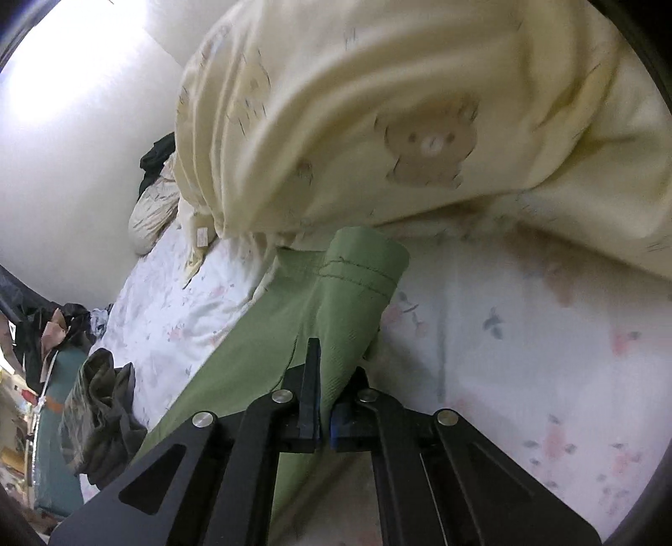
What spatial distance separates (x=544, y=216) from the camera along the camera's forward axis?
0.101 m

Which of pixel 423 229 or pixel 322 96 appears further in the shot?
pixel 423 229

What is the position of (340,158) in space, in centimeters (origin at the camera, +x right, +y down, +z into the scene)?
(0.8, -6.4, 12.7)

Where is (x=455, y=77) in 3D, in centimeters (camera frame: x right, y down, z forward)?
(4.8, -7.5, 6.5)

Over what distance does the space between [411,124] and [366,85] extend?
0.026 m

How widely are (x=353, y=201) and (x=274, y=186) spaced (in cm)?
5.2

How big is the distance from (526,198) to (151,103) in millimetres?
1525

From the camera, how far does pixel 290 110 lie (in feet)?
0.364

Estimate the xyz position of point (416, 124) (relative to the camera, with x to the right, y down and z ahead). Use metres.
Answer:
(0.039, -0.068, 0.093)

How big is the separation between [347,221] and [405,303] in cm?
7.4

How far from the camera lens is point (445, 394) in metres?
0.128

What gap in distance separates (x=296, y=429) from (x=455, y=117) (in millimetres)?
129

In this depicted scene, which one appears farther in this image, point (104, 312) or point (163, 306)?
point (104, 312)

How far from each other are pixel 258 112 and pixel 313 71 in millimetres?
49

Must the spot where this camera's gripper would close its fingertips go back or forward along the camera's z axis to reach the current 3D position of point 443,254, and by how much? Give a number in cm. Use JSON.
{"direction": "forward", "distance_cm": 4.8}

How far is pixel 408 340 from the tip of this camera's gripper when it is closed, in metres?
0.061

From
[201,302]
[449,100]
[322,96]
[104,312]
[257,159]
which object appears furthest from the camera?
[104,312]

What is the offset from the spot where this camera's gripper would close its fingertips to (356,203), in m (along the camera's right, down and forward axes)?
(0.018, -0.085, 0.031)

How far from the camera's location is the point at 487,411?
0.354ft

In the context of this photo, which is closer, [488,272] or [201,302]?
[488,272]

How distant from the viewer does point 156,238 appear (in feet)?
3.115

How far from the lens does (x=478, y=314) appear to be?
140 millimetres

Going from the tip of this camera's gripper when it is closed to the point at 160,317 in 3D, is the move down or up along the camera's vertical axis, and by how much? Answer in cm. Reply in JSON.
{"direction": "down", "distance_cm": 4.1}

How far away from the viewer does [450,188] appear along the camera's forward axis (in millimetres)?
117

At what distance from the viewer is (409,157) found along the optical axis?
11.0cm

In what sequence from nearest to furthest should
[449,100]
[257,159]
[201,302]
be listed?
[449,100], [257,159], [201,302]

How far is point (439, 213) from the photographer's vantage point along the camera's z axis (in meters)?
0.185
